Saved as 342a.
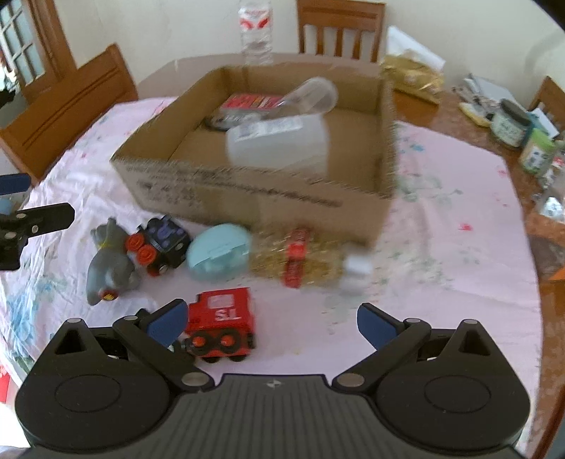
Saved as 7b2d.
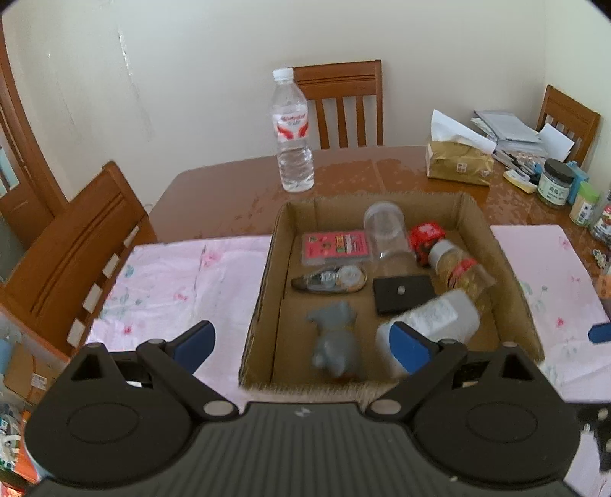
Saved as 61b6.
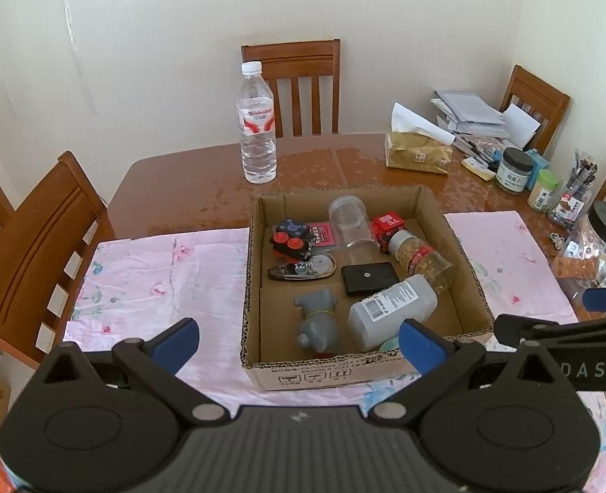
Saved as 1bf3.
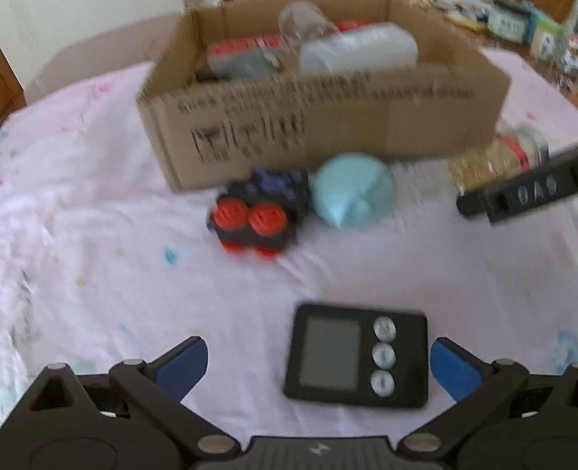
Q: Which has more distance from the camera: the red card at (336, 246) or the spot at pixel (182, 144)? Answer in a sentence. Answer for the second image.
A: In terms of distance to the camera, between the spot at pixel (182, 144) and the red card at (336, 246) the larger belongs to the spot at pixel (182, 144).
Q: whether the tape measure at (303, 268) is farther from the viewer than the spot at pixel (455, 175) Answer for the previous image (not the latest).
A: No.
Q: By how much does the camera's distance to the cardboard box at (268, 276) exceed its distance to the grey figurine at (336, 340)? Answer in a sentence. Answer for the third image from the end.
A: The extra depth of the cardboard box at (268, 276) over the grey figurine at (336, 340) is 5.4 cm.
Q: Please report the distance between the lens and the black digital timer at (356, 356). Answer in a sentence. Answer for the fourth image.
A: Looking through the camera, the black digital timer at (356, 356) is about 15.8 cm away.
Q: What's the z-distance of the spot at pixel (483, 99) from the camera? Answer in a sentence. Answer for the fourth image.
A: The camera is separated from the spot at pixel (483, 99) by 20.5 cm.
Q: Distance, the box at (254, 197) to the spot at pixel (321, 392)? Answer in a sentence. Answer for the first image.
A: In the real scene, the box at (254, 197) and the spot at pixel (321, 392) are separated by 16.1 cm, point to point.
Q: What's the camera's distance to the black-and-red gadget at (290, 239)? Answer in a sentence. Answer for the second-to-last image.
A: Seen from the camera, the black-and-red gadget at (290, 239) lies at a depth of 37.9 cm.
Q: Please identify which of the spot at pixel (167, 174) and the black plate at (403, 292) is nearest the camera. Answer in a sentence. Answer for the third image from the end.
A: Between the spot at pixel (167, 174) and the black plate at (403, 292), the one more in the foreground is the black plate at (403, 292).
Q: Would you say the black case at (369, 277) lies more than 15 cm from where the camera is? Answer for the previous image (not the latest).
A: Yes.
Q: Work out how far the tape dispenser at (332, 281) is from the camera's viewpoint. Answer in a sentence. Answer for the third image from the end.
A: Along the camera's viewing axis, the tape dispenser at (332, 281) is 31.9 cm out.
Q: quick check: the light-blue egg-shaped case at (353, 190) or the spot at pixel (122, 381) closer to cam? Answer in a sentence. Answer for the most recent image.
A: For the light-blue egg-shaped case at (353, 190) versus the spot at pixel (122, 381), closer to the camera is the spot at pixel (122, 381).
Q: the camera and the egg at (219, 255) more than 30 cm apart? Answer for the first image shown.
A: No.
